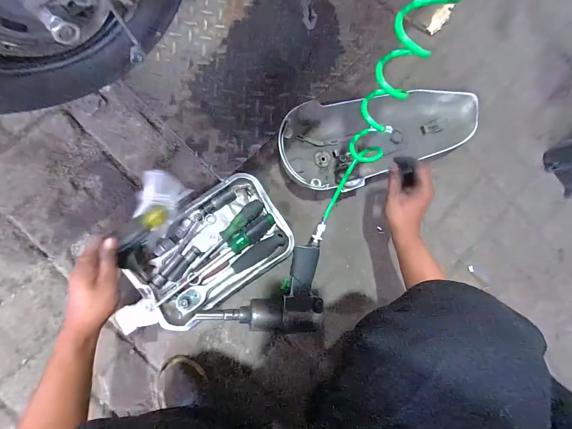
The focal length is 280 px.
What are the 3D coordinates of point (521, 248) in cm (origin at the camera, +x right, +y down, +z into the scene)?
(63.7, 9.1, 74.7)

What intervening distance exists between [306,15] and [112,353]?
0.810 metres

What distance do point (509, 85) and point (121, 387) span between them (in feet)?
3.730

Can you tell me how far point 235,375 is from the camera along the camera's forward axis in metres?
0.562

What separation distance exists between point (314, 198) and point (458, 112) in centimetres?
39.6

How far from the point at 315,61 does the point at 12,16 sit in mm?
510

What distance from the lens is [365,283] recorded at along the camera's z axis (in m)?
0.624

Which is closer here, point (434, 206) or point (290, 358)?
point (290, 358)

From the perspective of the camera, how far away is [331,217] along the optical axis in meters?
0.639

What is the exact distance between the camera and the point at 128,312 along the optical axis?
523 millimetres

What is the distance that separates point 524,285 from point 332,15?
33.64 inches

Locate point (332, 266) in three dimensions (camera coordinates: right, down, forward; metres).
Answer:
(0.108, 0.121, 0.637)

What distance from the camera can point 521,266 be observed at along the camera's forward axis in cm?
76.2

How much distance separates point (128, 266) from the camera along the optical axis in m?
0.519

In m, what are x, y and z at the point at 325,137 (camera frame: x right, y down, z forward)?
(0.088, -0.173, 0.615)

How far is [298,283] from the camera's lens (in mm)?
559

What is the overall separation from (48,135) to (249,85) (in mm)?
410

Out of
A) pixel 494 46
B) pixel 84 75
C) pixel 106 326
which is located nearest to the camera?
pixel 84 75

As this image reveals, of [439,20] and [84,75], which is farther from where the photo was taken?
[439,20]

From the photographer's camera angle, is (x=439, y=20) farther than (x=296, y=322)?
Yes

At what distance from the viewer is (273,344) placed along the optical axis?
588mm

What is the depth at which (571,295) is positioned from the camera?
69.2cm

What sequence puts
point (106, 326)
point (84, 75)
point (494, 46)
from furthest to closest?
point (494, 46)
point (106, 326)
point (84, 75)
